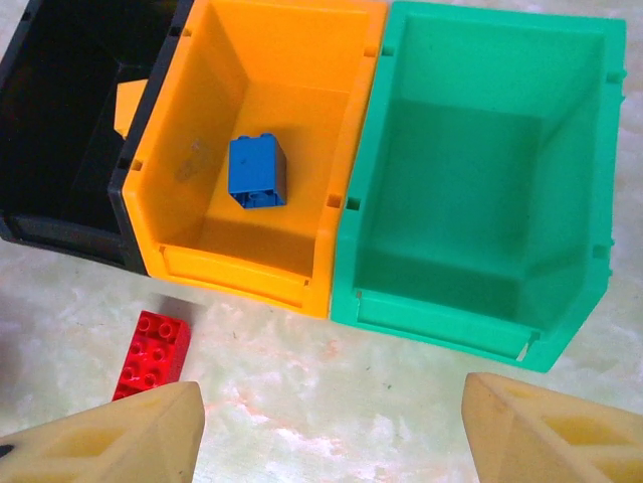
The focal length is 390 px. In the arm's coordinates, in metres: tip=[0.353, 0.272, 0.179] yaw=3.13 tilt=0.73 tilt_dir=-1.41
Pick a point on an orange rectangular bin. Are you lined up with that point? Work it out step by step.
Orange rectangular bin: at (271, 70)
Where the gripper would land if it went straight down: (372, 371)
Gap right in the image ≈ -0.060 m
Gap up in the image ≈ 0.214 m
Image right, in the arm's axes = (cos(yaw), sin(yaw)) = (cos(3.13), sin(3.13)) = (-1.000, 0.012)
Image up, in the arm's axes = (-sin(yaw), cos(yaw)) = (-0.012, -1.000)
Move = gap right * image right + gap up * image up = -0.060 * (-1.000, 0.012) + 0.214 * (-0.012, -1.000) = (0.057, -0.215) m
Goal = tip + move = (0.353, 0.272) + (0.057, -0.215) = (0.410, 0.057) m
Length of the move = sqrt(0.057^2 + (-0.215)^2) = 0.222 m
Lined up (within 0.02 m)? 0.222 >= 0.02, so no
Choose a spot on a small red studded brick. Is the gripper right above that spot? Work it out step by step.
Small red studded brick: at (151, 352)
Where the gripper would land if it went straight down: (372, 371)
Gap right in the image ≈ -0.138 m
Gap up in the image ≈ 0.014 m
Image right, in the arm's axes = (cos(yaw), sin(yaw)) = (cos(3.13), sin(3.13)) = (-1.000, 0.012)
Image up, in the arm's axes = (-sin(yaw), cos(yaw)) = (-0.012, -1.000)
Move = gap right * image right + gap up * image up = -0.138 * (-1.000, 0.012) + 0.014 * (-0.012, -1.000) = (0.138, -0.016) m
Goal = tip + move = (0.353, 0.272) + (0.138, -0.016) = (0.491, 0.256) m
Length of the move = sqrt(0.138^2 + (-0.016)^2) = 0.139 m
Lined up (within 0.02 m)? 0.139 >= 0.02, so no
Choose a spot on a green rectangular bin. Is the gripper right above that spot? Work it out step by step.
Green rectangular bin: at (482, 151)
Where the gripper would land if it went straight down: (372, 371)
Gap right in the image ≈ 0.084 m
Gap up in the image ≈ 0.141 m
Image right, in the arm's axes = (cos(yaw), sin(yaw)) = (cos(3.13), sin(3.13)) = (-1.000, 0.012)
Image up, in the arm's axes = (-sin(yaw), cos(yaw)) = (-0.012, -1.000)
Move = gap right * image right + gap up * image up = 0.084 * (-1.000, 0.012) + 0.141 * (-0.012, -1.000) = (-0.086, -0.140) m
Goal = tip + move = (0.353, 0.272) + (-0.086, -0.140) = (0.267, 0.132) m
Length of the move = sqrt((-0.086)^2 + (-0.140)^2) = 0.164 m
Lined up (within 0.02 m)? 0.164 >= 0.02, so no
